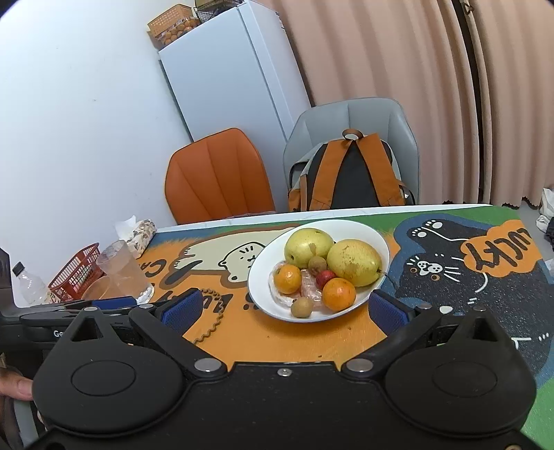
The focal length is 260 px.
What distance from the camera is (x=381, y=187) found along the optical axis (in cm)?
67.5

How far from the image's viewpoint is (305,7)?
3.438ft

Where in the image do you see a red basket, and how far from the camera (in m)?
(74,273), 0.540 m

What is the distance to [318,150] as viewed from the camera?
2.739 ft

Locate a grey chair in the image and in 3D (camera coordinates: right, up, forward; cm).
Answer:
(409,138), at (36.9, 26.4, 67.1)

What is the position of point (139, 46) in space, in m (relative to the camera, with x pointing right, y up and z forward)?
(-0.717, 0.896, 0.881)

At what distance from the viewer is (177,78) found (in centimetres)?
104.3

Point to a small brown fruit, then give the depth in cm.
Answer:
[318,265], 35.2 cm

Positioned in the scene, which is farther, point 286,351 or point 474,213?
point 474,213

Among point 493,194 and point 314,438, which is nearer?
point 314,438

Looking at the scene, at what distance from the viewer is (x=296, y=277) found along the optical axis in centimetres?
33.8

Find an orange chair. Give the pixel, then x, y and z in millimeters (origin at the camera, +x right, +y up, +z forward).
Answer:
(218, 177), at (-306, 237, 1159)

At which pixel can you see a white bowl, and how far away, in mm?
(258,273), 392 mm

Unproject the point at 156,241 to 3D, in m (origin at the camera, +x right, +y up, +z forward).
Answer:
(-0.382, -0.041, 0.706)

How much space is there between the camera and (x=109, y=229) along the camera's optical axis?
0.837 m

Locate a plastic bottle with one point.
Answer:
[29,284]

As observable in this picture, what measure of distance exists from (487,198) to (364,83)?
1069 mm

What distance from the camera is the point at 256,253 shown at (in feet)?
1.647

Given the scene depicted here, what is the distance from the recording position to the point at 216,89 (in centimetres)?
104.1

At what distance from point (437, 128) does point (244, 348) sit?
58.84 inches

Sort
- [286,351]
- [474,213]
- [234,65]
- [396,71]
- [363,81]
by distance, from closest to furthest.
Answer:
[286,351]
[474,213]
[234,65]
[396,71]
[363,81]

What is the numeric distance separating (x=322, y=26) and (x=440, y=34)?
655mm

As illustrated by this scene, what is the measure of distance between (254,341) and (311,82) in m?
1.426
